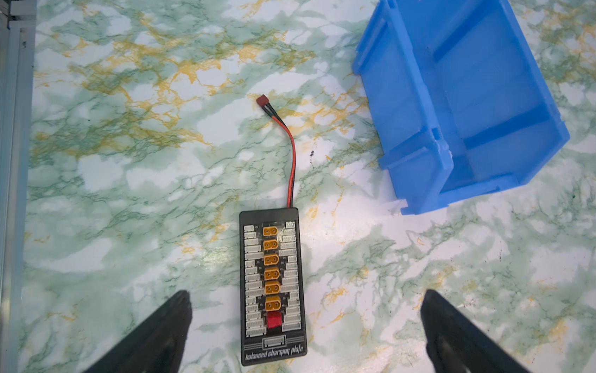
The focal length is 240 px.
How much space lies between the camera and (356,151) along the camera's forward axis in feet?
1.056

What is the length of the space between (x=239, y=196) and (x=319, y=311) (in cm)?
15.9

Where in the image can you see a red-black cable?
(295, 155)

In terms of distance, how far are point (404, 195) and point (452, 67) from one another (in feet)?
0.649

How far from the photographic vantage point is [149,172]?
0.281m

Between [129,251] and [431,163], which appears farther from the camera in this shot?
[129,251]

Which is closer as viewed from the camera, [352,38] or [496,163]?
[496,163]

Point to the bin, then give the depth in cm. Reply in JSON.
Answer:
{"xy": [405, 98], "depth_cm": 24.8}

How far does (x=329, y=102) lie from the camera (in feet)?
1.072

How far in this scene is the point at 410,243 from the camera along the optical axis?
0.314m

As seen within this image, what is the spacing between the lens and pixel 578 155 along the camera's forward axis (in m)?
0.376

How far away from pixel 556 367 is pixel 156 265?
1.666 feet

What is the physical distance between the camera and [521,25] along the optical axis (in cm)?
40.6

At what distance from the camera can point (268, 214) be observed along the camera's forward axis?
0.905ft

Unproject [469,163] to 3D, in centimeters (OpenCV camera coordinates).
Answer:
(24.9, -3.2, 34.0)

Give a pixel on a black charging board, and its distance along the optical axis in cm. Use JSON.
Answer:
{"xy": [272, 288], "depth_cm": 26.1}

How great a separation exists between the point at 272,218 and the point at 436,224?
0.221 metres

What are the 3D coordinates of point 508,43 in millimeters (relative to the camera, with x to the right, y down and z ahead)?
(241, -154, 258)

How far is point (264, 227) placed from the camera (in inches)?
10.81

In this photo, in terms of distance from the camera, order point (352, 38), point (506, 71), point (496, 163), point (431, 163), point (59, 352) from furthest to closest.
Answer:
1. point (352, 38)
2. point (496, 163)
3. point (506, 71)
4. point (59, 352)
5. point (431, 163)
